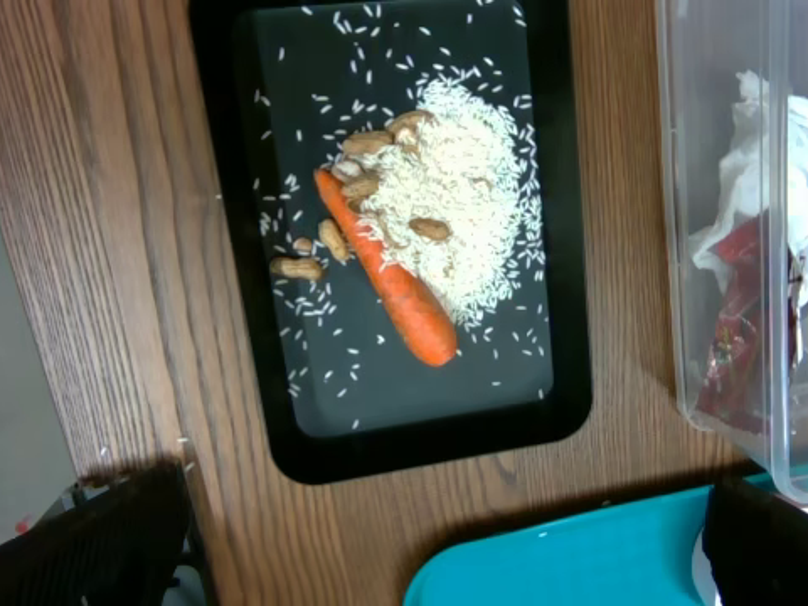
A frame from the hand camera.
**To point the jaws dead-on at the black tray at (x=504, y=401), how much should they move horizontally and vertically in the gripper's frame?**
3.7 cm to the right / 14.0 cm down

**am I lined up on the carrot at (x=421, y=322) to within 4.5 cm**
No

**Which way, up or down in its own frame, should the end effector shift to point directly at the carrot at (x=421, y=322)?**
Down

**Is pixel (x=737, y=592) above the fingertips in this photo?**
No

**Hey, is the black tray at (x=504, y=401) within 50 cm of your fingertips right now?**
Yes

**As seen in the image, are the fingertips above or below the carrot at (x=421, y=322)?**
Below

